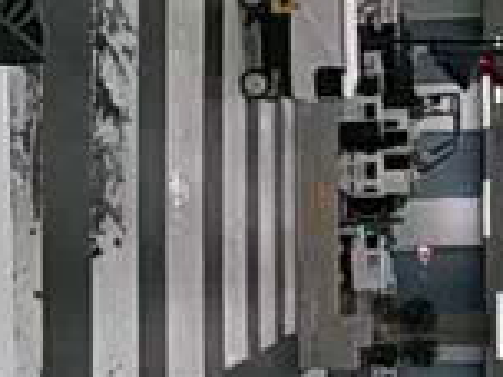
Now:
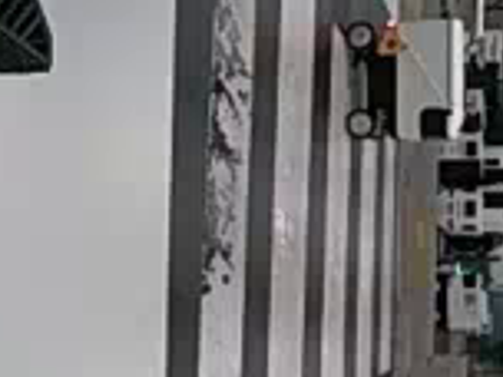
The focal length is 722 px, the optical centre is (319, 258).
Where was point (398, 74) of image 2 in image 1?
[292, 33]
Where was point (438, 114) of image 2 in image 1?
[332, 73]
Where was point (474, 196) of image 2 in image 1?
[375, 158]
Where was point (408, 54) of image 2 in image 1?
[301, 12]
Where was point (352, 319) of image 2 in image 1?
[254, 281]
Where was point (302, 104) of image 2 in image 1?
[194, 62]
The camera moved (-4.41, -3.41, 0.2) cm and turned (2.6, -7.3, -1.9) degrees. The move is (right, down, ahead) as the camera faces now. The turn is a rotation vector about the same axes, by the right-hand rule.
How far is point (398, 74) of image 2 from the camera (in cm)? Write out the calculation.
Same point in image 1: (292, 33)
Lens distortion: small
With the camera's turn undone = (292, 33) rotated by (-2.6, 7.3, 1.9) degrees = (391, 68)
Disparity in x = 391 - 398 = -7 px, too small to triangulate
Depth: about 443.7 cm
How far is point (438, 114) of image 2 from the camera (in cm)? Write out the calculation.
Same point in image 1: (332, 73)
Lens distortion: small
With the camera's turn undone = (332, 73) rotated by (-2.6, 7.3, 1.9) degrees = (430, 108)
Disparity in x = 430 - 438 = -8 px, too small to triangulate
Depth: about 441.4 cm
